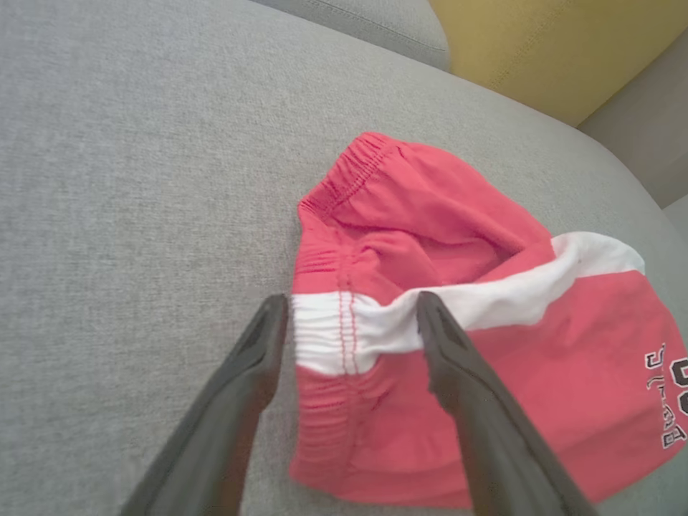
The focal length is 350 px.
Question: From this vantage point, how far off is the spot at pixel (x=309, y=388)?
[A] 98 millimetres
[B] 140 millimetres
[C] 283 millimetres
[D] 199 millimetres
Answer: A

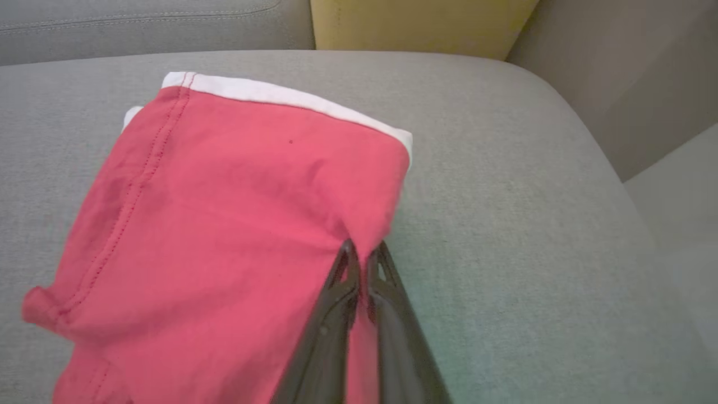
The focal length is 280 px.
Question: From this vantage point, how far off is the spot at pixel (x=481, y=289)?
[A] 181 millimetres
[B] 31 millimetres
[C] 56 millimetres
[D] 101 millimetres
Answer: A

